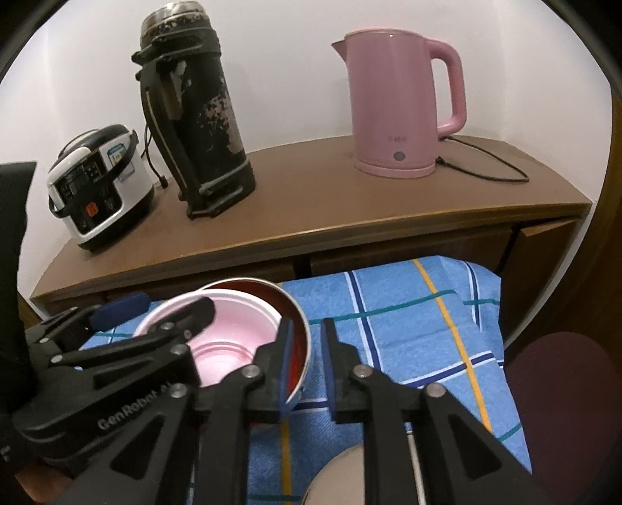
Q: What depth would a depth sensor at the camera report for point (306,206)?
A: 11.4 in
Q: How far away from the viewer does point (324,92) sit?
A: 17.8 in
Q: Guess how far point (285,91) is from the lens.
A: 17.7 in
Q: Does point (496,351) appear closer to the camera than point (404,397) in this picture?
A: No
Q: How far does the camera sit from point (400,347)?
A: 7.3 in
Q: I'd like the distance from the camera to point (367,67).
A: 9.1 in
